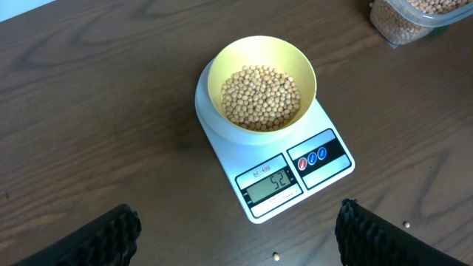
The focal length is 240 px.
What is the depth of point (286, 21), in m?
0.391
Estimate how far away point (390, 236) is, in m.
0.069
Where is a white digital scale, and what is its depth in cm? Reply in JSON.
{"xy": [281, 166], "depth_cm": 29.6}
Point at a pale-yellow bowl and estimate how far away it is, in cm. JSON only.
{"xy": [256, 50], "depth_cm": 29.3}
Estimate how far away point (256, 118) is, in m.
0.284
